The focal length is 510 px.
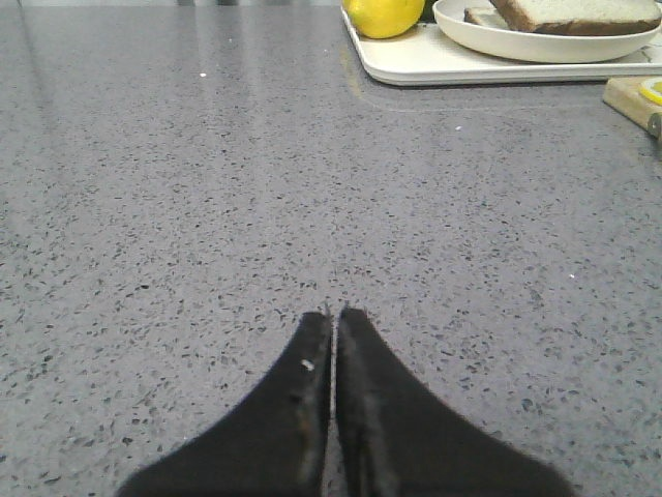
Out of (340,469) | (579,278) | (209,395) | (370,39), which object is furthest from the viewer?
(370,39)

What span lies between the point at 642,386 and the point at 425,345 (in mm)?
68

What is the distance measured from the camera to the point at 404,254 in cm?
21.8

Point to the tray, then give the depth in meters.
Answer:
[434,67], 0.421 meters

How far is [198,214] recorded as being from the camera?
0.797ft

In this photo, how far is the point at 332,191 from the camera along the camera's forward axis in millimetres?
262

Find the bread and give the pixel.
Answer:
(574,13)

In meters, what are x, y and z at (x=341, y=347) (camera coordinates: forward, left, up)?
(0.105, -0.002, -0.025)

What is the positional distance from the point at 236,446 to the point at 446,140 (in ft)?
0.896

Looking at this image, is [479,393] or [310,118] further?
[310,118]

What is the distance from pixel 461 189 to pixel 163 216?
0.149 meters

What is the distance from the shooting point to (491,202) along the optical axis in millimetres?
253

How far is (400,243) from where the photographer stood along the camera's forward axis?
22.4cm

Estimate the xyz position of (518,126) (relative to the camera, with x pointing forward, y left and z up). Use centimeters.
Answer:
(32.9, -12.1, 6.4)

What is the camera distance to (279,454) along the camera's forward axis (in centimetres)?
6.4

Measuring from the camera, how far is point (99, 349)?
173 millimetres

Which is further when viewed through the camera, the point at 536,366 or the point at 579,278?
the point at 579,278

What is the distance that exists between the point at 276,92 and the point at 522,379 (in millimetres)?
284

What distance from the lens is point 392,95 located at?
37.7cm

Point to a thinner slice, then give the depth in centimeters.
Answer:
(478, 16), 48.2 centimeters
